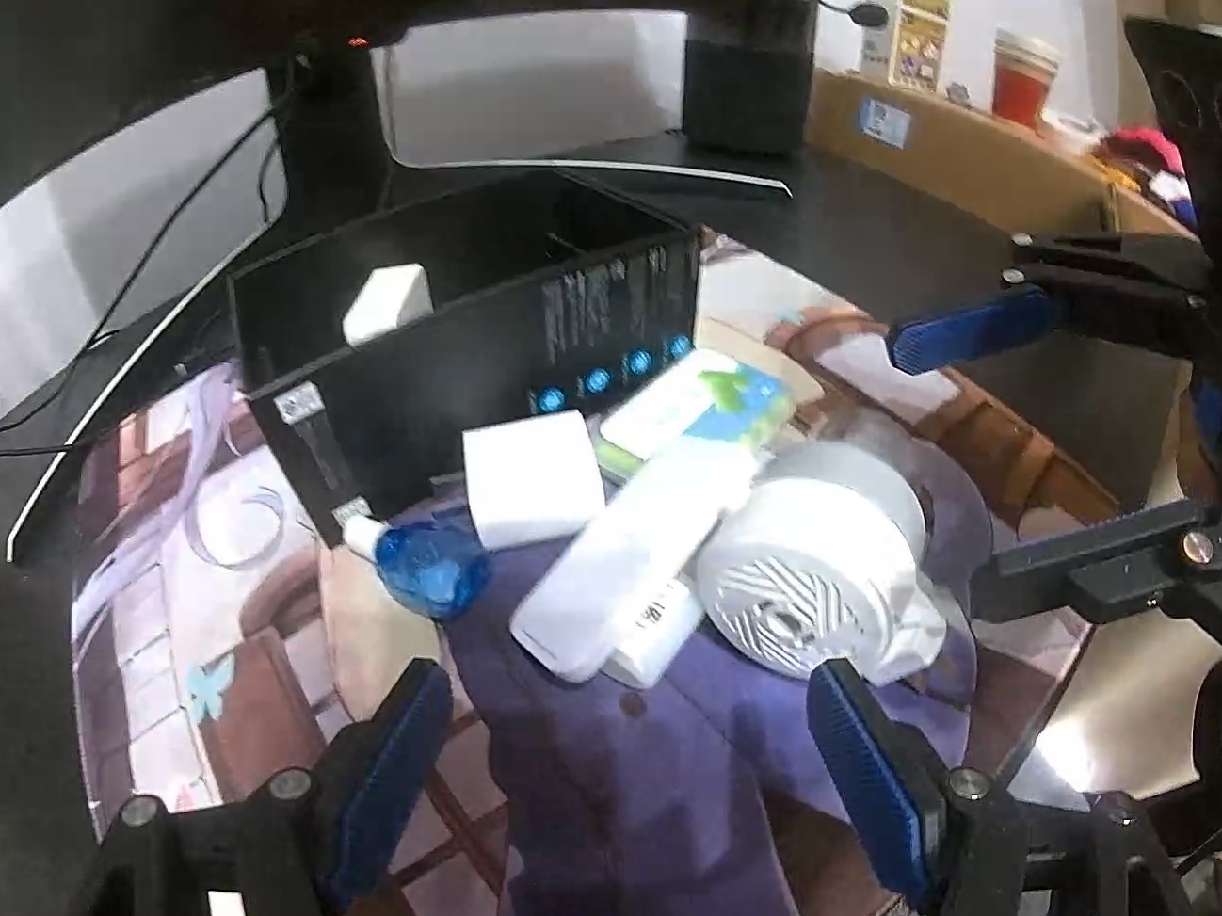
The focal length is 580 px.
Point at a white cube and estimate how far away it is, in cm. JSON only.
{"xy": [532, 478], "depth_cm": 18.0}
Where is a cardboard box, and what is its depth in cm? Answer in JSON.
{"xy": [956, 139], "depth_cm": 43.0}
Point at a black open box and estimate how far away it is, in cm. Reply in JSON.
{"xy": [484, 338], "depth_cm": 18.2}
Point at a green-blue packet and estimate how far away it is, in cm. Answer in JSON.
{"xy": [695, 405], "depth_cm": 21.7}
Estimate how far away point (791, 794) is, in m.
0.142
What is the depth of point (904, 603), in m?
0.136
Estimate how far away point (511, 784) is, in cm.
14.4
